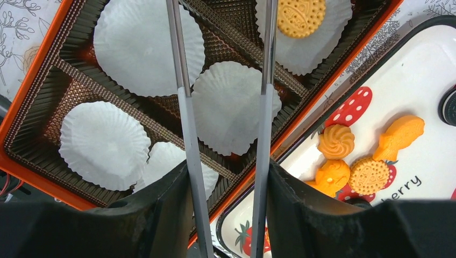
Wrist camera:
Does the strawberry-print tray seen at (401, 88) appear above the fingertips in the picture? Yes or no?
yes

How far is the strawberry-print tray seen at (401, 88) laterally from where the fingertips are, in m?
right: 0.189 m

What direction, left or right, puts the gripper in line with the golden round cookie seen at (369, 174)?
right

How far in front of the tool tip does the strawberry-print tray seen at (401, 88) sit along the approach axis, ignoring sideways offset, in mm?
about 117 mm

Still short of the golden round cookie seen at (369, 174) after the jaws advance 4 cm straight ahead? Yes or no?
yes

